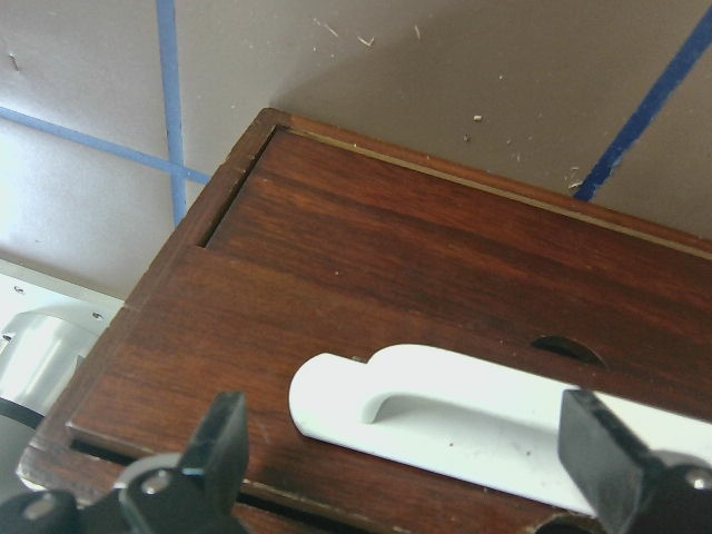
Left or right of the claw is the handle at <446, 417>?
right
